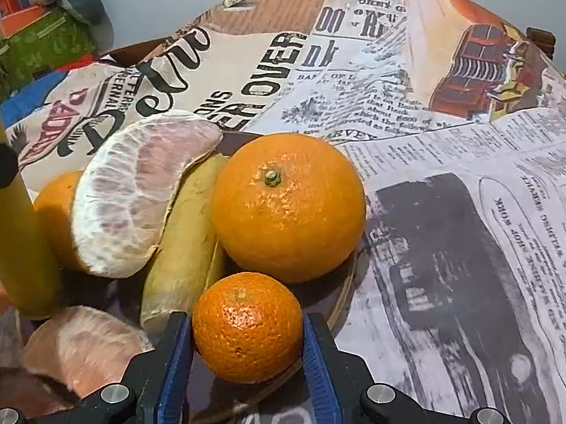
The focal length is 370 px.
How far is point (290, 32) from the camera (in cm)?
41.0
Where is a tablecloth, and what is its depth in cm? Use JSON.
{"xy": [524, 227], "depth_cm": 16.6}
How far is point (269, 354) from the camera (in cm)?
10.6
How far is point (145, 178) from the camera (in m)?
0.179
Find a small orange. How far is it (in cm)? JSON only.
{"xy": [247, 327], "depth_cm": 10.6}
